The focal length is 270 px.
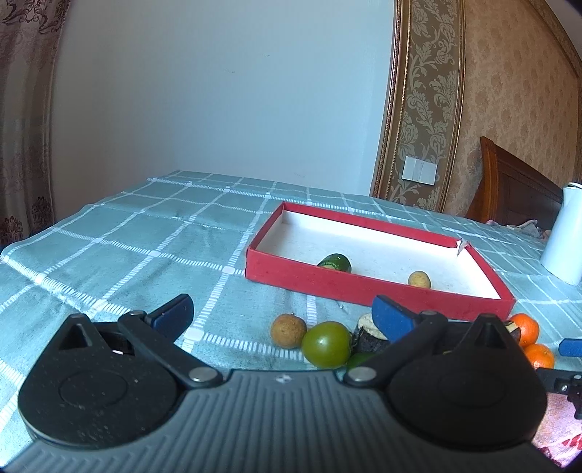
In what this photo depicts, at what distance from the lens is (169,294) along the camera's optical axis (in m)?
0.22

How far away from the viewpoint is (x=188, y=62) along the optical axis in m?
0.74

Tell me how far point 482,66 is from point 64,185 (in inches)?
76.73

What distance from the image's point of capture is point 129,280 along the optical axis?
0.743ft

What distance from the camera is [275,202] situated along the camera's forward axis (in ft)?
1.80

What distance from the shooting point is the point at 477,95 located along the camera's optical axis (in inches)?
37.11

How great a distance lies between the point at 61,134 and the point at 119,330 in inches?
41.02

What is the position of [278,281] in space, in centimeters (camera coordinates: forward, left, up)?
(25.7, 0.5, -4.8)

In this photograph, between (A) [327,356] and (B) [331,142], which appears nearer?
(A) [327,356]

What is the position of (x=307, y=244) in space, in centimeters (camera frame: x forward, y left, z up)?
(36.4, -3.3, -1.8)

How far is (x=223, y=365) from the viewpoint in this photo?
16.3 centimetres

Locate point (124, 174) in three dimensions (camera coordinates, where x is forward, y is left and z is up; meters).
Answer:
(0.823, 0.556, 0.199)

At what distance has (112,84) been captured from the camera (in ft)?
2.28

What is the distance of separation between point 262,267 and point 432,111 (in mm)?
1001

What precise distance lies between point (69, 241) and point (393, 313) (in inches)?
14.21

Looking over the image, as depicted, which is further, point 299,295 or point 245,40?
point 245,40

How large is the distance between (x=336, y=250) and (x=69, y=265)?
1.081 ft

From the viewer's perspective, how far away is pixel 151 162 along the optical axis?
83.2 centimetres

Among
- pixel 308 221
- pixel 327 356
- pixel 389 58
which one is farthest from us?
pixel 389 58

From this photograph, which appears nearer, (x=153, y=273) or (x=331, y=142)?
(x=153, y=273)

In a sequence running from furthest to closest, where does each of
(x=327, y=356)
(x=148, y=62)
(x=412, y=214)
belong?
(x=148, y=62) → (x=412, y=214) → (x=327, y=356)

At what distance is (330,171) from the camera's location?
94.2cm

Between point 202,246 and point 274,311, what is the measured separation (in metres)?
0.14
